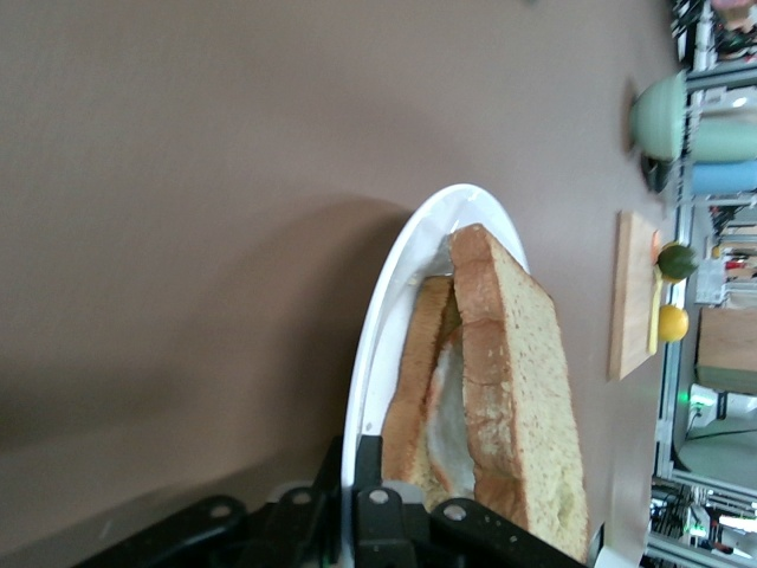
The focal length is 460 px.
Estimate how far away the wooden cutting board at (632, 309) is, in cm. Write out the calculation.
Actual size ≈ 23.4 cm
Edges: (629, 371), (637, 214)
Size in the image = √((637 - 629)² + (371 - 214)²) = 157 px
Depth = focal length × actual size / size in the image = 460 × 23.4 / 157 = 68.6 cm
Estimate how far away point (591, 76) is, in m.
0.481
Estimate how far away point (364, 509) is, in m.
0.112
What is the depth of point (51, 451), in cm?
11.3
